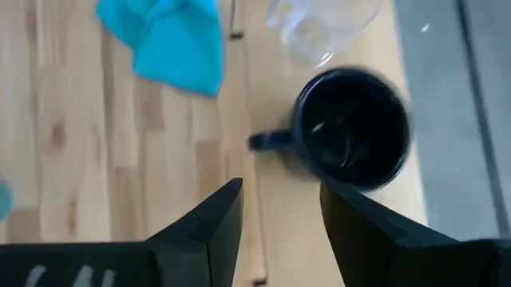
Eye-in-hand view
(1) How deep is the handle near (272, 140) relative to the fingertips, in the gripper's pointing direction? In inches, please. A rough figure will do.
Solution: 4
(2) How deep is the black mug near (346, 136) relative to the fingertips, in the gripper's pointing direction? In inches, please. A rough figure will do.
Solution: 6
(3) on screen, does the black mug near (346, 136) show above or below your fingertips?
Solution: Above
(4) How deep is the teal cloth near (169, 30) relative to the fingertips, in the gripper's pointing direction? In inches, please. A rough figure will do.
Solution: 14
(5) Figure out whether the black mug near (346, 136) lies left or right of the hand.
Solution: right
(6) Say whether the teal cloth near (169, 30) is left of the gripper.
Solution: Yes
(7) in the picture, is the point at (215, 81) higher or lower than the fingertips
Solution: Higher
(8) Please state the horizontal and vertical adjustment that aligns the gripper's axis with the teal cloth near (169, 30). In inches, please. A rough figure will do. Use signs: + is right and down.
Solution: -6, -3
